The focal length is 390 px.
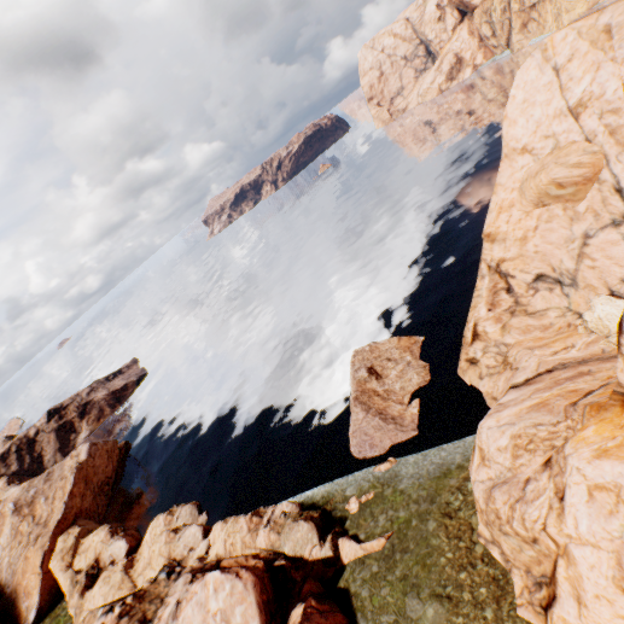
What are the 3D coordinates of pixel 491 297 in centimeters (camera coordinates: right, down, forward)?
(1495, -130, 3287)

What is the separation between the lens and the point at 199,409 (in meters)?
62.2

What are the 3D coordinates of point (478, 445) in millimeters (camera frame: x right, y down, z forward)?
(9792, 7848, 23747)

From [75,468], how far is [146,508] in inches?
528

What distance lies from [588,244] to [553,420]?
40.3ft

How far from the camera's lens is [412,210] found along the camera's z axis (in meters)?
69.0

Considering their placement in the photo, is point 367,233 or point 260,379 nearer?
point 260,379

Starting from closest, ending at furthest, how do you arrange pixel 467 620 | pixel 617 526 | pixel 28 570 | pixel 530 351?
pixel 617 526 → pixel 467 620 → pixel 530 351 → pixel 28 570

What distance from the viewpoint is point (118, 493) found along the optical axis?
5796cm

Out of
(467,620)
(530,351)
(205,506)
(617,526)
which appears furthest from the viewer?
(205,506)

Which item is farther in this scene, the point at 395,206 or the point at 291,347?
the point at 395,206

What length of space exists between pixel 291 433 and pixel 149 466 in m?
28.5

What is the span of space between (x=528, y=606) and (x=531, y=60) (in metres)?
31.2

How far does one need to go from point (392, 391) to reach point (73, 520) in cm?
4499

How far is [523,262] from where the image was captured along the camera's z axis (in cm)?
3120

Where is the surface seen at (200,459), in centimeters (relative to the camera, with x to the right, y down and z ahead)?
(-1461, 1911, 5108)

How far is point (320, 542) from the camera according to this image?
2808 centimetres

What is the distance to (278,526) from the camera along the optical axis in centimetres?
3007

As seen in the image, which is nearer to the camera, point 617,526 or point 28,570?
point 617,526

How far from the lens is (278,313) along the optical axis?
72.0 m

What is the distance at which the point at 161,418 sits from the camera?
69.2 metres

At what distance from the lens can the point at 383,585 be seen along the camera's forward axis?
911 inches

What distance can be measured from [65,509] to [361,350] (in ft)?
143
